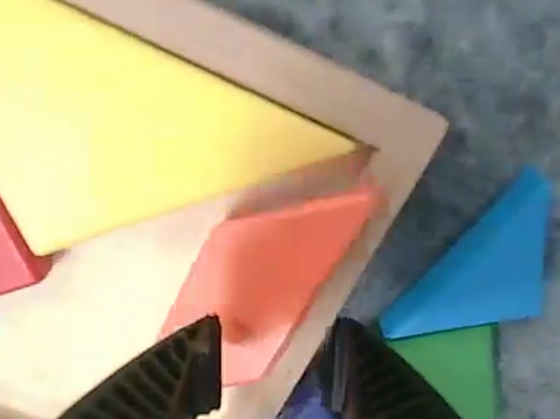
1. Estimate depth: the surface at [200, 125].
Around 0.114 meters
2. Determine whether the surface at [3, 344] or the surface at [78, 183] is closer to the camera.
The surface at [78, 183]
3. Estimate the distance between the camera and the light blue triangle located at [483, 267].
Around 0.127 meters
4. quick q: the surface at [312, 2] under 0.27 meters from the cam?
Yes
